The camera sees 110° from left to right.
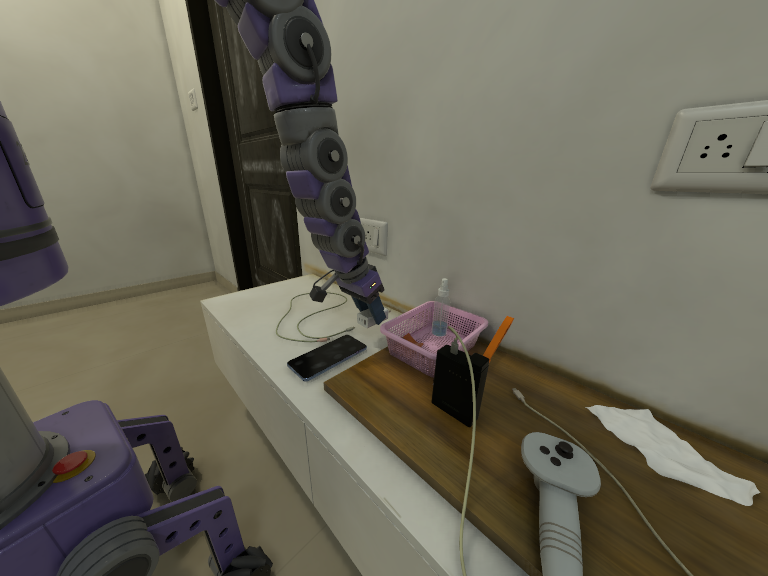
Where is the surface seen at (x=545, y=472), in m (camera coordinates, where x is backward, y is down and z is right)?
(-0.301, 0.204, 0.178)

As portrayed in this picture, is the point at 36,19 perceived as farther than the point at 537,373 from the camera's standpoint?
Yes

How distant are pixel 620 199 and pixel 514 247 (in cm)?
16.8

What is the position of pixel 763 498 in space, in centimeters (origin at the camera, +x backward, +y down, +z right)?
(-32.6, 25.2, 45.4)

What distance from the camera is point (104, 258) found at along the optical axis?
1.739m

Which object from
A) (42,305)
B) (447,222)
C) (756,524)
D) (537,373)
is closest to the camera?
(756,524)

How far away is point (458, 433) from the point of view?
1.311ft

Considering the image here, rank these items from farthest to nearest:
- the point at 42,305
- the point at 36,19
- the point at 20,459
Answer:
1. the point at 42,305
2. the point at 36,19
3. the point at 20,459

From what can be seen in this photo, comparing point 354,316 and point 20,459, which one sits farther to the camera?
point 354,316

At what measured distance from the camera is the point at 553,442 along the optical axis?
0.336 m

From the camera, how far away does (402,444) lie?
1.249ft

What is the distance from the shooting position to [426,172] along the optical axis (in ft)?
2.065

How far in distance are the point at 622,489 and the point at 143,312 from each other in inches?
87.77

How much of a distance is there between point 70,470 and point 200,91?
1.827 meters

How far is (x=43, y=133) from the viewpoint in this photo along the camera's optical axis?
144.6cm

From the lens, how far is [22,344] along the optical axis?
133.7 centimetres

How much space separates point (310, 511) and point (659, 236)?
0.921 m

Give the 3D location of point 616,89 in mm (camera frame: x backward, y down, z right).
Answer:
(-384, -280, 328)

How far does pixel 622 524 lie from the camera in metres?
0.297

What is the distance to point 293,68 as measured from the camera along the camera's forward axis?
344 mm

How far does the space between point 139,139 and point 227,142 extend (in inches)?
24.93

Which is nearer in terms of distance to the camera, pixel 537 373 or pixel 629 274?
pixel 629 274

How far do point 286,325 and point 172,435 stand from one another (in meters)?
0.365
